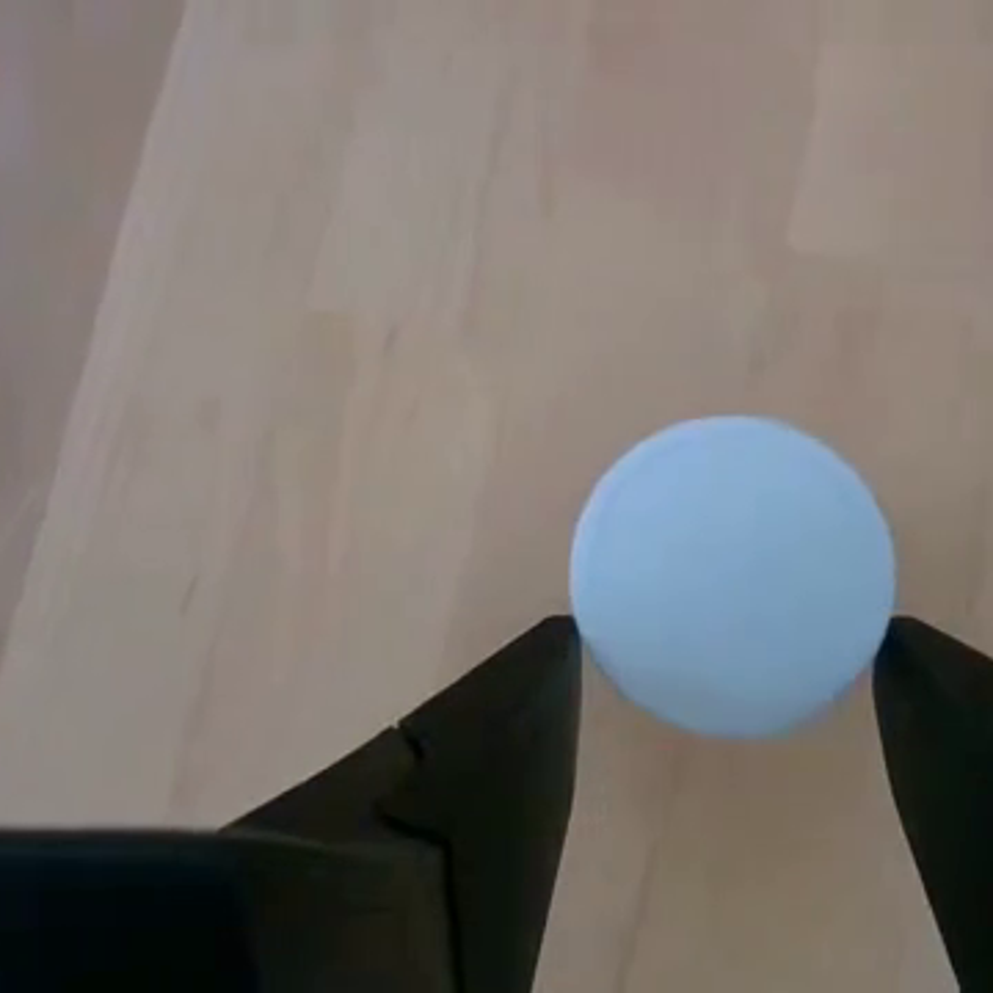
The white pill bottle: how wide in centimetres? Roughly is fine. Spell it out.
Four centimetres
